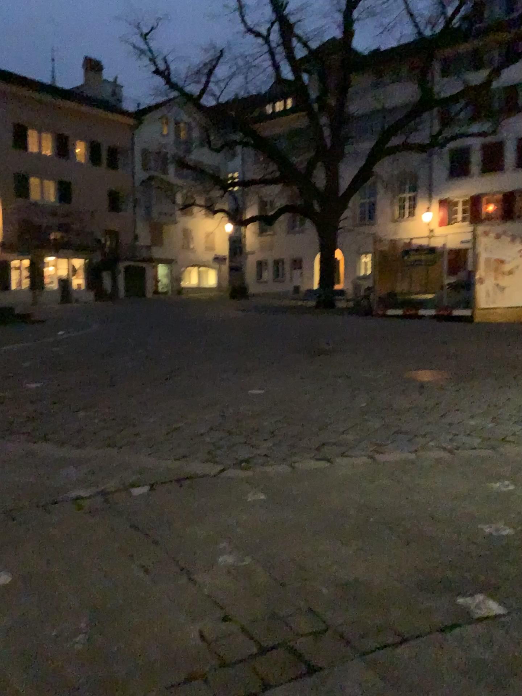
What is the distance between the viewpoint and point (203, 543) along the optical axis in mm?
1849

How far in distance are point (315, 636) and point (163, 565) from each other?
556mm

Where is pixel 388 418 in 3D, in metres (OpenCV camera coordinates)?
(0.83, 0.51, 3.72)

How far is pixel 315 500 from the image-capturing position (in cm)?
225

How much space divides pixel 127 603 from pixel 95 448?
1717 mm

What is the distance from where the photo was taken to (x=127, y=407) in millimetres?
4121

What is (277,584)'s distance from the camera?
1571 mm

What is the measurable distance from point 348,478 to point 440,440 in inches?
33.8

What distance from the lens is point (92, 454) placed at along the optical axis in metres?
3.00

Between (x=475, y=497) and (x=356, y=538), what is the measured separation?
0.63 meters

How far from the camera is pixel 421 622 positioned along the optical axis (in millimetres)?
1389

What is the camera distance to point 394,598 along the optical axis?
1.50 meters

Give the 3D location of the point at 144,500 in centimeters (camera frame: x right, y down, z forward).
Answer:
(-46, 63, 229)

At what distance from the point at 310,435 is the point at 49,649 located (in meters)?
2.22

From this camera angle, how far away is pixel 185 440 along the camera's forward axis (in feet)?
10.8

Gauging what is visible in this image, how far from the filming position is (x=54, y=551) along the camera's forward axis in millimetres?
1812

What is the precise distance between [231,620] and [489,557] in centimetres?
83

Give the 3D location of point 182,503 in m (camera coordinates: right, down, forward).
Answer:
(-0.30, 0.63, 2.25)
